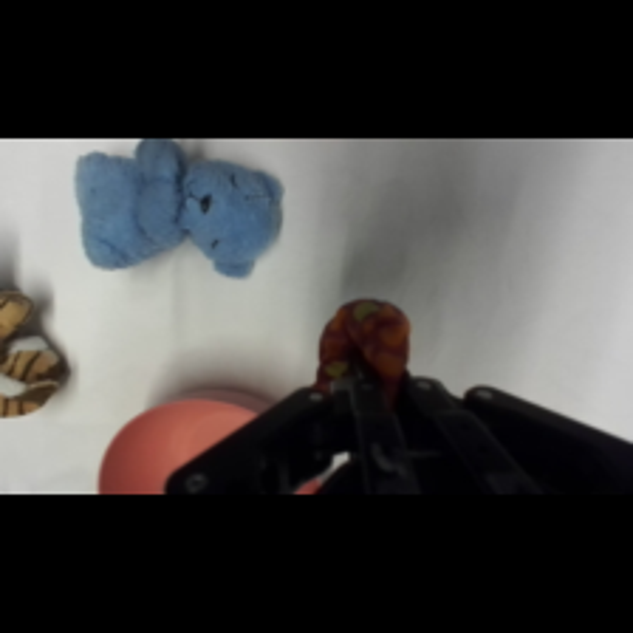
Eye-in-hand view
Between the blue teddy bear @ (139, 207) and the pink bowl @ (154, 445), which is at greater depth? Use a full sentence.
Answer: Between the blue teddy bear @ (139, 207) and the pink bowl @ (154, 445), the object deeper in the scene is the pink bowl.
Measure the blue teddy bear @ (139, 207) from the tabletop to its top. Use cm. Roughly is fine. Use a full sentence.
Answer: The blue teddy bear @ (139, 207) stands 7 cm high.
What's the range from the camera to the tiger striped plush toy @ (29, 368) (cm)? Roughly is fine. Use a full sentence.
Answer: In camera coordinates, the tiger striped plush toy @ (29, 368) has a depth of 28 cm.
